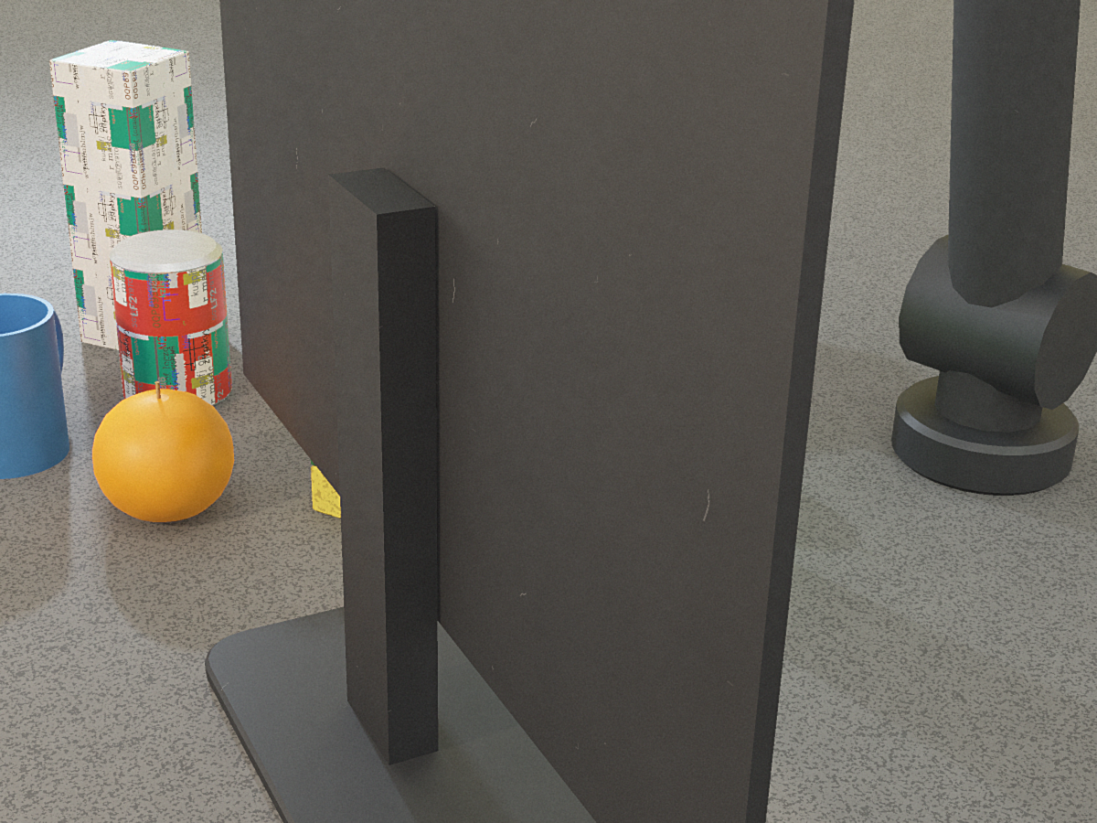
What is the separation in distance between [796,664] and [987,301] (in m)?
0.28

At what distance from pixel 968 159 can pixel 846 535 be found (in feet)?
0.77

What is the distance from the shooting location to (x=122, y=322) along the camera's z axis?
1.07 metres

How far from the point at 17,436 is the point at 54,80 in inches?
10.58

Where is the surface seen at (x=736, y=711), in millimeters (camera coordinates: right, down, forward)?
(58, 93, 500)

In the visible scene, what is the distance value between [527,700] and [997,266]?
1.538ft

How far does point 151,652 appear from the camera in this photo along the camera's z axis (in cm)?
84.4

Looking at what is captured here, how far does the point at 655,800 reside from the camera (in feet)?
1.85

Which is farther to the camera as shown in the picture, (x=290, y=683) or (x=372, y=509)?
(x=290, y=683)

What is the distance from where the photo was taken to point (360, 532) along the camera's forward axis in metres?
0.72

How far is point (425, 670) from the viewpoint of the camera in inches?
29.04

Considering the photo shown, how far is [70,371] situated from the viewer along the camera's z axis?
1.15 m

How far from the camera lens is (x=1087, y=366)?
3.377ft

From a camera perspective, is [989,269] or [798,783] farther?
[989,269]

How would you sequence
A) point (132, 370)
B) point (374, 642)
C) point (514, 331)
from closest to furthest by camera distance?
point (514, 331) → point (374, 642) → point (132, 370)

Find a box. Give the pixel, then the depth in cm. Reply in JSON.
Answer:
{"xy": [122, 161], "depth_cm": 111.6}

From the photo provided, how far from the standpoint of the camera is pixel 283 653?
829 millimetres

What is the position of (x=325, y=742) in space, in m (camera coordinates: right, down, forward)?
(-0.106, 0.157, 0.765)
